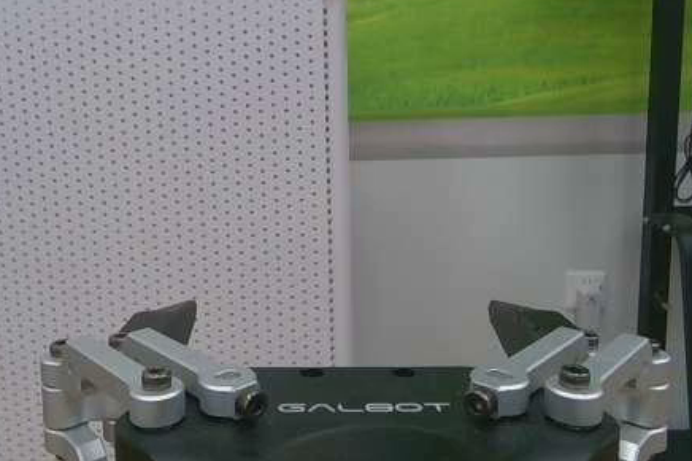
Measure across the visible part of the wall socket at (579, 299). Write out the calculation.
Real size ≈ 8.1 cm
Opposite edges: (566, 299), (605, 301)
Apparent size = sqrt((605 - 566)^2 + (301 - 299)^2) = 39 px
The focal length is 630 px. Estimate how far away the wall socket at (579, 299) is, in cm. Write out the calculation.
Depth = focal length * real size / apparent size = 630 * 8.1 / 39 = 130.8 cm
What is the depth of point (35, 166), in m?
0.862
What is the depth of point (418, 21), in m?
1.312
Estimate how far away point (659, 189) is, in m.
1.198
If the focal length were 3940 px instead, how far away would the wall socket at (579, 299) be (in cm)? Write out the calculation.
Depth = focal length * real size / apparent size = 3940 * 8.1 / 39 = 818.3 cm
